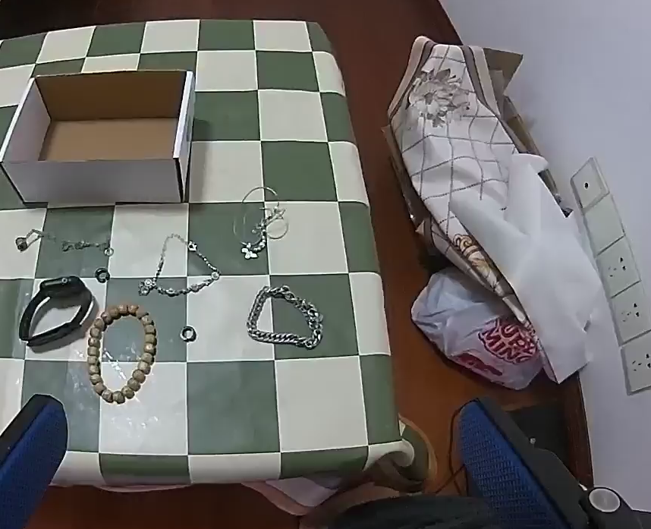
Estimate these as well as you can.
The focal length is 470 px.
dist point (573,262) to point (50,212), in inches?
29.9
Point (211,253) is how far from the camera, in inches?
17.0
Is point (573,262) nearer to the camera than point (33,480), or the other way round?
point (33,480)
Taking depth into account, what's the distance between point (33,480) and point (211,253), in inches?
14.3
